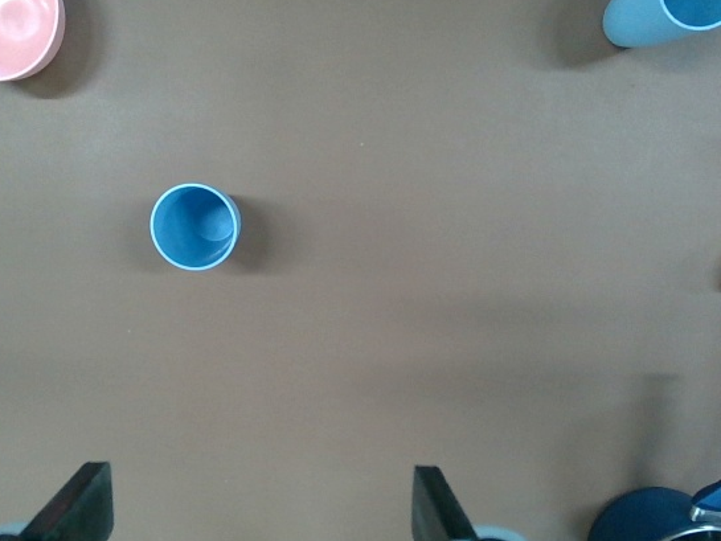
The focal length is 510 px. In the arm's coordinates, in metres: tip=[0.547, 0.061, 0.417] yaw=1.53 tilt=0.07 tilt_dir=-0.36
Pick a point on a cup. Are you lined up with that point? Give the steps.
Cup: pixel (196, 222)
Going straight down, the gripper lands at: (295, 277)
Gap right in the picture ≈ -0.109 m
Gap up in the picture ≈ 0.063 m
Picture right, in the arm's axes = (cos(yaw), sin(yaw)) = (cos(1.53), sin(1.53)) = (0.041, 0.999)
Picture up, in the arm's axes = (-sin(yaw), cos(yaw)) = (-0.999, 0.041)
Move = gap right × picture right + gap up × picture up = -0.109 × (0.041, 0.999) + 0.063 × (-0.999, 0.041) = (-0.067, -0.106) m
New position = tip + move = (0.547, 0.061) + (-0.067, -0.106) = (0.480, -0.045) m
Length of the move = √((-0.067)² + (-0.106)²) = 0.125 m
Lined up (within 0.02 m)? 0.125 ≥ 0.02, so no
